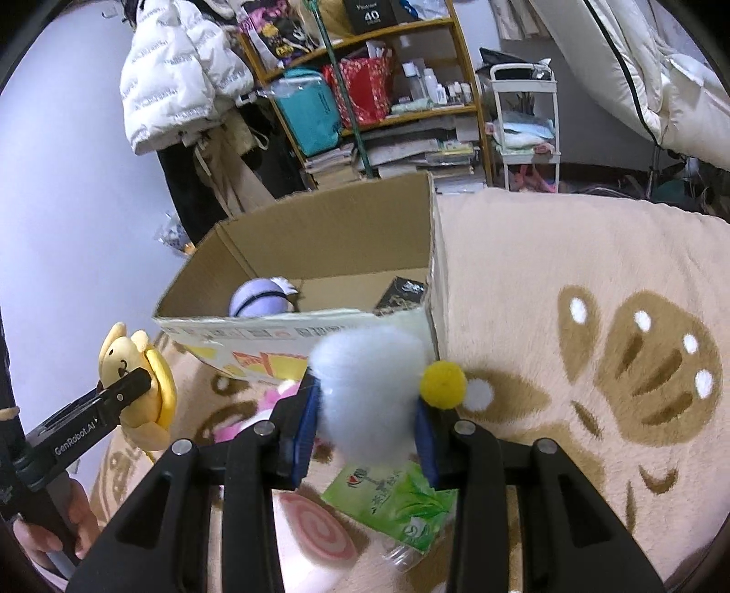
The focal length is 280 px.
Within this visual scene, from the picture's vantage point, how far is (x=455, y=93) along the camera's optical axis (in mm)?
733

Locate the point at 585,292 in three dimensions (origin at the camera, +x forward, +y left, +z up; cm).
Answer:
(21.0, -21.2, 1.0)

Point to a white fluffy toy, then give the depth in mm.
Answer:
[369,388], 90 mm

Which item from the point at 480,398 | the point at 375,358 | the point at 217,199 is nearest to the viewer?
the point at 375,358

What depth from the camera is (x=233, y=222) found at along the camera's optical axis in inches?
11.08

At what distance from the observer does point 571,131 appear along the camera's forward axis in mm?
797

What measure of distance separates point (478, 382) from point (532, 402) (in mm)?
47

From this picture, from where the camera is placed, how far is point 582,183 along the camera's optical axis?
895mm

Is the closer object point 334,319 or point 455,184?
point 334,319

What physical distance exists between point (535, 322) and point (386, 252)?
0.525ft

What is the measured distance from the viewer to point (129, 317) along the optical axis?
859 millimetres

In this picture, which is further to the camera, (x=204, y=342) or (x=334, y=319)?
(x=204, y=342)

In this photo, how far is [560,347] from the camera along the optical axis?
0.191m

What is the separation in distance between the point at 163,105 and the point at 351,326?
2.785ft

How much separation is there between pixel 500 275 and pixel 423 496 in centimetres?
21.6

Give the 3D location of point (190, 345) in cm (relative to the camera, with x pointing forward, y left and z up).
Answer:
(21.8, 15.7, -3.8)

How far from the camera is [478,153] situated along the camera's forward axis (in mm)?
854

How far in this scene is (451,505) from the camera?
12.9cm
